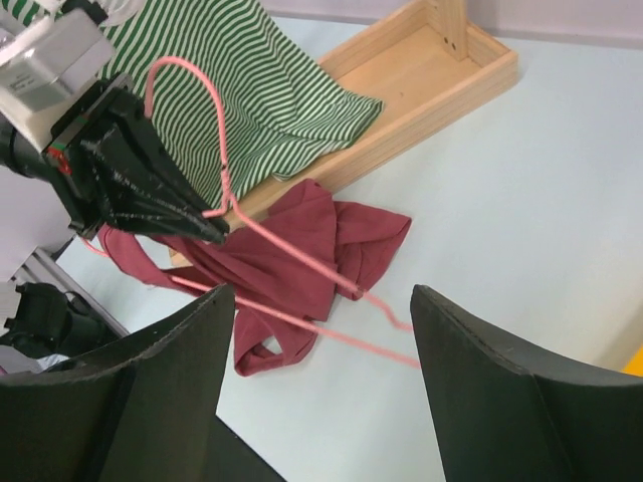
If the hand keeps moving straight where it points, how far until the fingertips are level with the maroon cloth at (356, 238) in inches? Answer in JSON. Answer: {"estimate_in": 9.8}
Need the left-right offset of the maroon cloth wrt the fingertips. Use inches. Answer in JSON. Count right as positive. Answer: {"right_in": 1.6}
